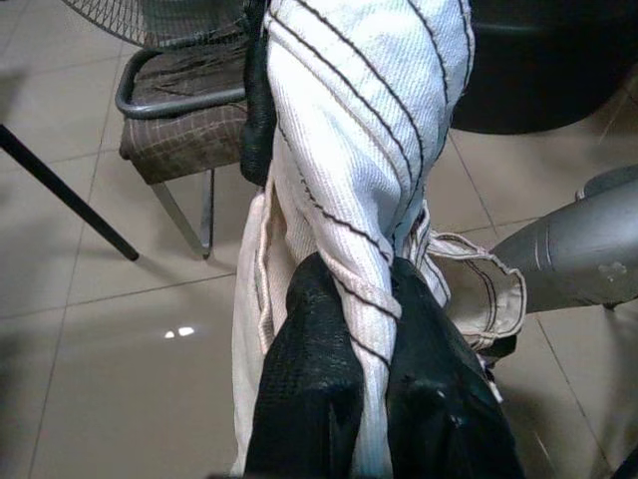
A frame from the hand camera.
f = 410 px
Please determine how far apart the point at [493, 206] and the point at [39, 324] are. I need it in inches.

about 47.2 inches

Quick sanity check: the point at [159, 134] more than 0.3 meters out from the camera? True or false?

true

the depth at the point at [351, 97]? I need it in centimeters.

about 6.7 centimeters

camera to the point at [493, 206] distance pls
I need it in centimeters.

about 104.3 centimeters

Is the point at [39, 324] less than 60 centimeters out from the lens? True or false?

false

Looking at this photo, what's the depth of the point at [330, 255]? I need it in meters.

about 0.068 meters

